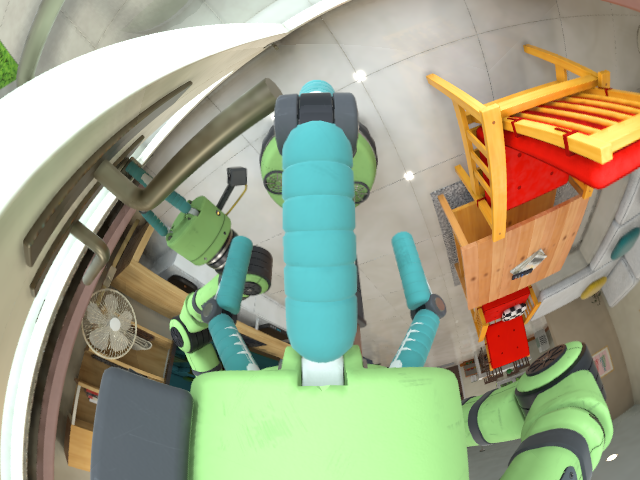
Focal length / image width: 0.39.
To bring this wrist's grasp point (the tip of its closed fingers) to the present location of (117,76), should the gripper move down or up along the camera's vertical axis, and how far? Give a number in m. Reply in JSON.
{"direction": "up", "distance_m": 0.067}

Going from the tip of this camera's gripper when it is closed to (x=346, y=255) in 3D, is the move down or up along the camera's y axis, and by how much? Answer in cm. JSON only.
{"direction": "down", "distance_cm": 2.2}

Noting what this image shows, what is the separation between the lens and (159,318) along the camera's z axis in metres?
1.80

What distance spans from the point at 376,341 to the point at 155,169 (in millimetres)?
3624

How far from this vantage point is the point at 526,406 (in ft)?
0.45

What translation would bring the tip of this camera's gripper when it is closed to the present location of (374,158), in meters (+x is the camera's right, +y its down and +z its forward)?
(0.245, -0.347, 0.934)

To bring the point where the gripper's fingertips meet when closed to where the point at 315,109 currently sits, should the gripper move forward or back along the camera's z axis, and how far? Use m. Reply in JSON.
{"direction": "back", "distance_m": 0.089}

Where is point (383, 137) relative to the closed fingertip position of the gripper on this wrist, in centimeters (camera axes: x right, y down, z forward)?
(32.5, -50.6, 104.7)

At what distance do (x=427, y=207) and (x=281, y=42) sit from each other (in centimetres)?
129.4

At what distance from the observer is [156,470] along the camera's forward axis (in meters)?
0.03

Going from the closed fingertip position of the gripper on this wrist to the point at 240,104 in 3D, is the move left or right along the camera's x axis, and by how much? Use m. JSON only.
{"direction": "left", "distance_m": 0.036}

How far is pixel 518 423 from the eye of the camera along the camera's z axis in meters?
0.15

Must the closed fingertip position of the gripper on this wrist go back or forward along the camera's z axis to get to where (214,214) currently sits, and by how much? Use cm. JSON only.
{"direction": "forward", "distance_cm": 16.5}

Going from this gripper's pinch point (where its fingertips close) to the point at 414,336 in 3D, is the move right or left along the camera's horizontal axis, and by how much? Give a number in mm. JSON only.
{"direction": "right", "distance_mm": 42}

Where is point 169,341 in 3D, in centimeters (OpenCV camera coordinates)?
(-115.0, 77.6, 155.9)

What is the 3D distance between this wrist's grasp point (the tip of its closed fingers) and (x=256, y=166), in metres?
1.28

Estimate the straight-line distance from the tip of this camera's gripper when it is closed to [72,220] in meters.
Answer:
0.23

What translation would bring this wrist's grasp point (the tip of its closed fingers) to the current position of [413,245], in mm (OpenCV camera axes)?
(55, 23, 9)

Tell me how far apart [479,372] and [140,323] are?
270.45 inches

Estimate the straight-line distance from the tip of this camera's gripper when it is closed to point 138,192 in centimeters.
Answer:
12.5
